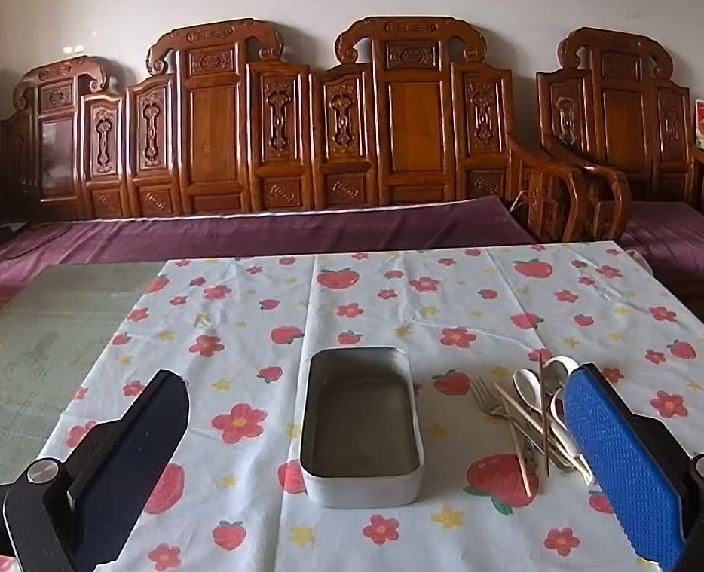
distance camera to the point at (x=290, y=264):
3.1 feet
viewer distance to the empty metal tin near (x=362, y=426):
1.8 feet
the point at (x=699, y=218) camera range:
4.2 feet
3D dist the point at (x=556, y=549) to the empty metal tin near (x=362, y=426):
0.9 feet
the point at (x=576, y=71) depth from viewpoint:
4.6 feet
